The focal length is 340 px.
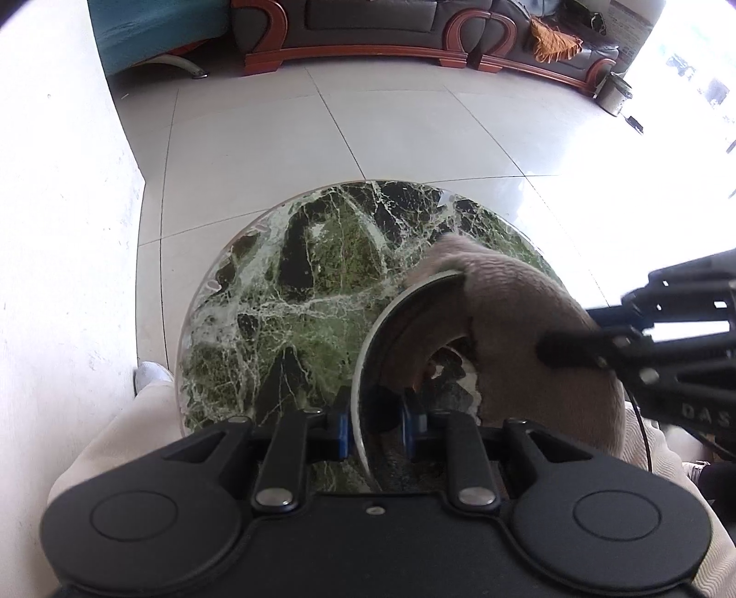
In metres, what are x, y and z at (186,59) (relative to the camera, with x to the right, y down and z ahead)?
(-0.923, -1.244, 1.111)

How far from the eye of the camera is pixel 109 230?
0.600 metres

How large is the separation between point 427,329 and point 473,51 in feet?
6.967

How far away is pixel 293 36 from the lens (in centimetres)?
114.7

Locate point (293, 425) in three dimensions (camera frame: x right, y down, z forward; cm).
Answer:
(-2.3, 3.1, 9.0)

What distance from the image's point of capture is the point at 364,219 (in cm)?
25.0

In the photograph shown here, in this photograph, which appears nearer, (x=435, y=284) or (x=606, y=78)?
(x=435, y=284)

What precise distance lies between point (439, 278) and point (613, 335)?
0.280 feet

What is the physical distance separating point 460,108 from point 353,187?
1390 mm

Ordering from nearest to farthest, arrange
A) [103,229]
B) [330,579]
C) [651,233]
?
[330,579], [103,229], [651,233]

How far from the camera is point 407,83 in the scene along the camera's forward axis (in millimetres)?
1348

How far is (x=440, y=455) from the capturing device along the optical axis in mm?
93

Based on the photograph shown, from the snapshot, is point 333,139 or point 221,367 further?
point 333,139

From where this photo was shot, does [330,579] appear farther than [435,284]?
No

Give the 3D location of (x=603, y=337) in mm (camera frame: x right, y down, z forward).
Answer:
(103, 10, 131)

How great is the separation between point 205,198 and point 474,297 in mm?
978

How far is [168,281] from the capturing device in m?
0.755

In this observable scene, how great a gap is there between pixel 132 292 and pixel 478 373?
86.4 cm

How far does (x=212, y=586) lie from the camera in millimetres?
35

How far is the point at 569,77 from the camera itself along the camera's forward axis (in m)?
1.680

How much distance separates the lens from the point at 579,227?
1.084 metres

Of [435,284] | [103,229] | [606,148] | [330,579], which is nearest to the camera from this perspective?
[330,579]

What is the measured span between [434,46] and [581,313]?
6.254 ft
